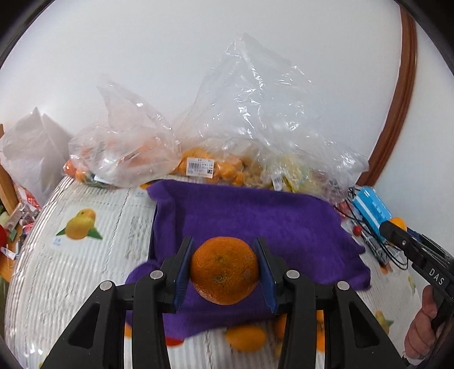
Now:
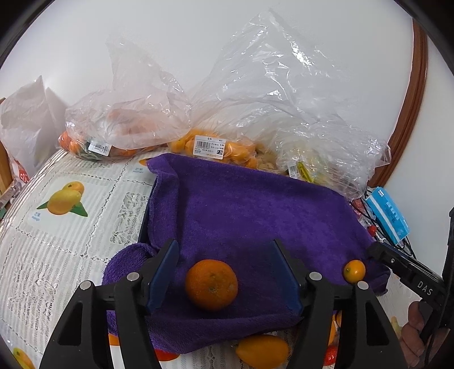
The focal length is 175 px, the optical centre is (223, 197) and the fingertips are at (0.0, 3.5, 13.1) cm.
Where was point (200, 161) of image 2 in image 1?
[192, 185]
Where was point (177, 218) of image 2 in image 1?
[176, 235]
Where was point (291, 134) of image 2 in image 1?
[272, 152]
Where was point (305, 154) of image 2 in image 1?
[287, 167]
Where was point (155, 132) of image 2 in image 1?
[150, 165]
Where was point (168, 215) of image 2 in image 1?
[169, 233]
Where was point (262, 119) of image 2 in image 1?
[244, 141]
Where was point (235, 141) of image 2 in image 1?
[222, 161]
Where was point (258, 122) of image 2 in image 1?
[241, 143]
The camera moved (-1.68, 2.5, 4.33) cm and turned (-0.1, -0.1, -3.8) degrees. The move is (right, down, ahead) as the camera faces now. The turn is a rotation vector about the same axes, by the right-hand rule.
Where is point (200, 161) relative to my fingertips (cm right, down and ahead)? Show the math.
Same point in image 1: (192, 185)
Lens distortion: small
With the camera's turn undone = (192, 185) rotated by (0.1, 0.1, 3.8) degrees = (193, 183)
Shift in y = 183 - 161 = 22 px
Pixels from centre = 183 - 197 = -14 px
Depth = (focal length × move down - pixels from centre × move ahead) / shift = (175 × 2.5 - (-14) × 4.33) / 22 = (437.5 - (-60.62)) / 22 = 498.12 / 22 = 22.6 cm
Right of the camera = (x - centre x) × depth / focal length = (200 - 223) × 22.6 / 175 = -3.0 cm
Down from the camera = (y - centre y) × depth / focal length = (161 - 197) × 22.6 / 175 = -4.6 cm
Offset = (right, down, depth) - fingertips = (-3.0, -4.6, 22.6) - (0.0, 3.5, 13.1) = (-3.0, -8.1, 9.5) cm
Would closing now pinch that exact spot? no
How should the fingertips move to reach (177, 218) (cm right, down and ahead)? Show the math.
Same point in image 1: (176, 235)
Lens distortion: too large to triangulate
Depth ≈ 19.0 cm
Right of the camera ≈ -5.2 cm
Down from the camera ≈ 2.3 cm
Offset = (right, down, depth) - fingertips = (-5.2, 2.3, 19.0) - (0.0, 3.5, 13.1) = (-5.2, -1.2, 5.9) cm
Would closing now pinch that exact spot? no
